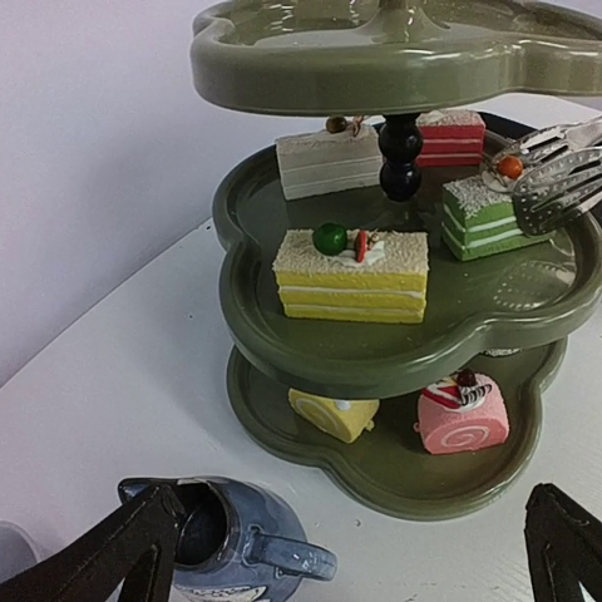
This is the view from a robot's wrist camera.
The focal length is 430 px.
the green cake at 492,216 distance (gripper tips) ... 15.8 cm.
alignment offset from the gripper axis to the white cake at 329,161 ... Left by 1.6 cm, then up by 5.1 cm.
the white cake at 329,161 depth along approach from the gripper tips ... 21.5 cm.
the pink cake at 452,137 offset above or below gripper aim (wrist camera) ... Up by 6.7 cm.
end effector tip to the yellow roll at 334,413 distance ... 17.5 cm.
gap fingertips the pink roll at 463,415 ... 17.2 cm.
the yellow cake at 351,274 fingertip range ... 10.4 cm.
